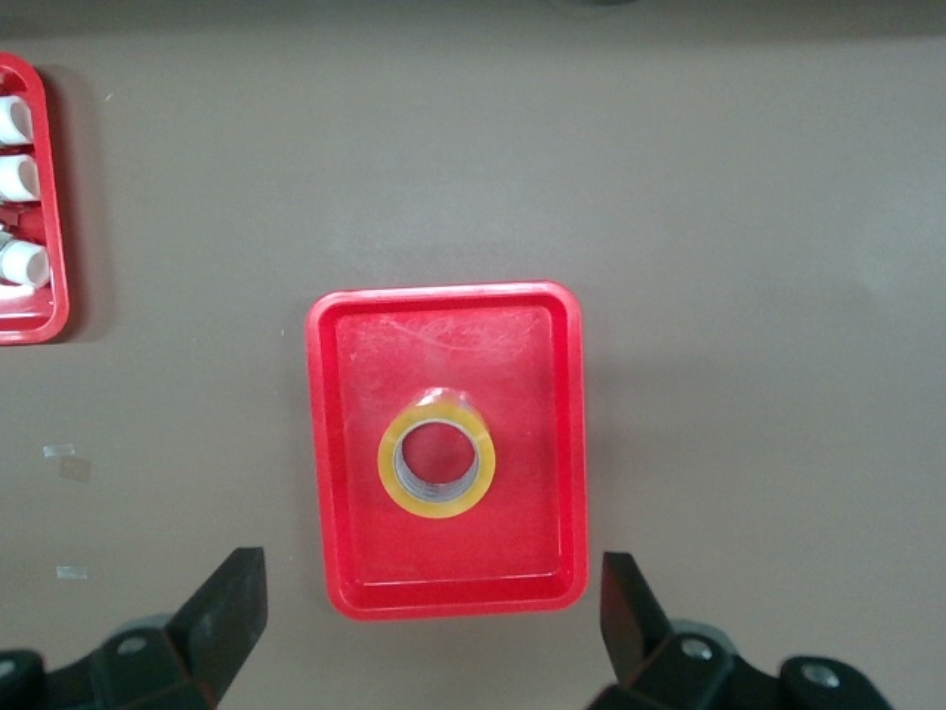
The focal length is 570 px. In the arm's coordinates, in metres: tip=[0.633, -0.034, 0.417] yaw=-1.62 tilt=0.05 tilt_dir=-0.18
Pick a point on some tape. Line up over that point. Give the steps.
Tape: pixel (424, 499)
Going straight down, the gripper lands at: (459, 388)
Error right in the image: about -0.033 m
Error up in the image: about -0.101 m
Image right, in the arm's axes = (cos(yaw), sin(yaw)) = (cos(-1.62), sin(-1.62)) = (-0.049, -0.999)
Image up, in the arm's axes = (-sin(yaw), cos(yaw)) = (0.999, -0.049)
Move = error right * image right + error up * image up = -0.033 * (-0.049, -0.999) + (-0.101) * (0.999, -0.049) = (-0.099, 0.038) m
New position = tip + move = (0.633, -0.034) + (-0.099, 0.038) = (0.534, 0.004) m
Length of the move = sqrt((-0.099)^2 + 0.038^2) = 0.106 m
Lined up already (within 0.02 m)? 0.106 >= 0.02, so no
